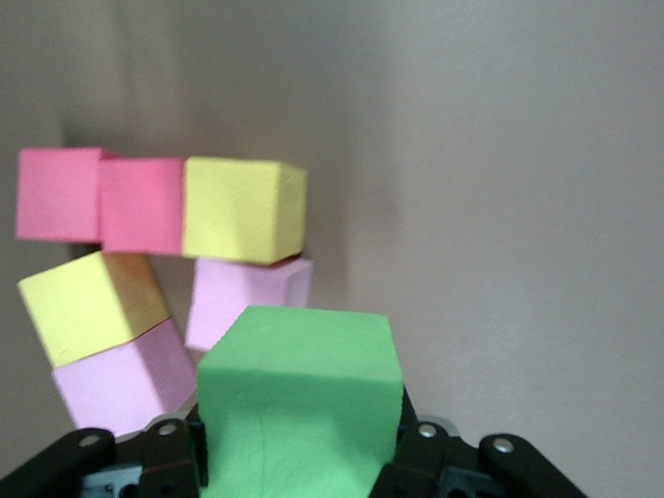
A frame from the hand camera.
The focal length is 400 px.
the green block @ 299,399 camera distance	4.6 in
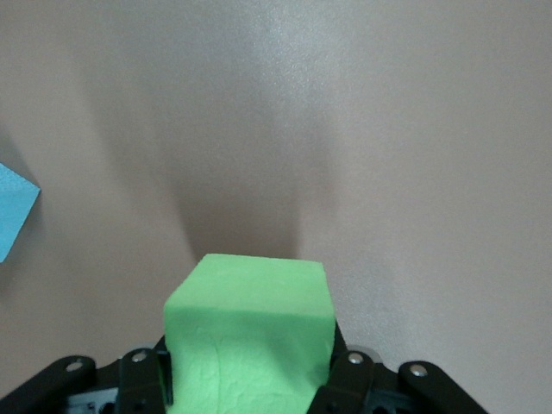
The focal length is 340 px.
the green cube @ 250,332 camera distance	4.5 in
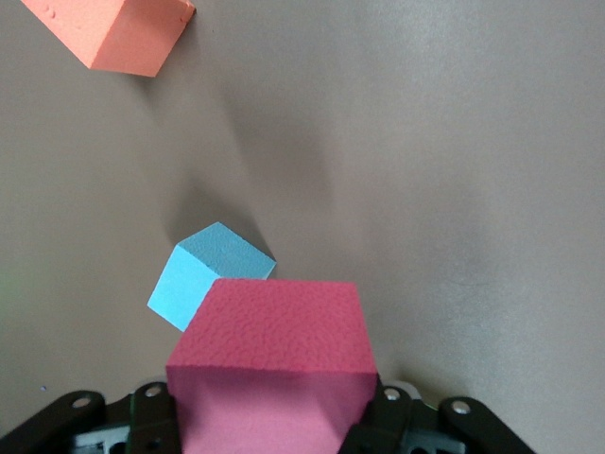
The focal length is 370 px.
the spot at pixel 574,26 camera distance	7.9 in
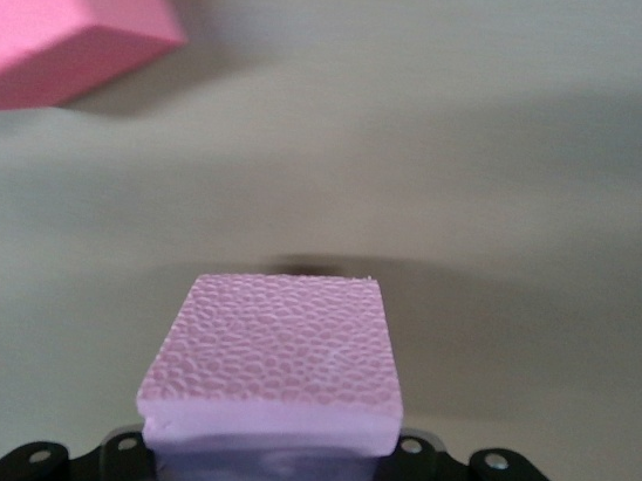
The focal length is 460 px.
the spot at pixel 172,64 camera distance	6.4 in
